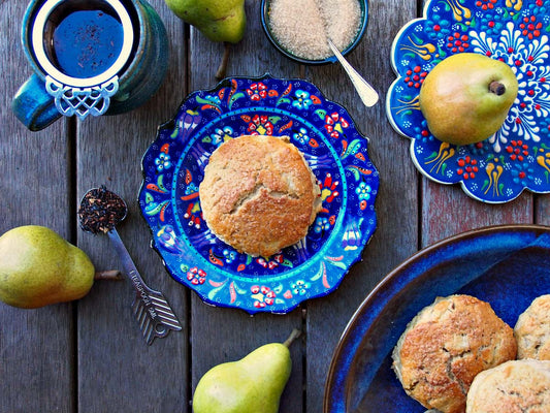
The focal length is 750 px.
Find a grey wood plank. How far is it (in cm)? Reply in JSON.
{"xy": [465, 212], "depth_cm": 55.2}
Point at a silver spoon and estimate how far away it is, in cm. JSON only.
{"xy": [144, 298], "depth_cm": 55.1}
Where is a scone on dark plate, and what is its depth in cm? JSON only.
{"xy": [259, 194], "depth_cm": 52.0}
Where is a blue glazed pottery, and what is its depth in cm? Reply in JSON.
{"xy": [323, 160], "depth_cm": 54.6}
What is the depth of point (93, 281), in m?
0.546
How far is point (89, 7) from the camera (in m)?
0.495
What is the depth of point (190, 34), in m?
0.555
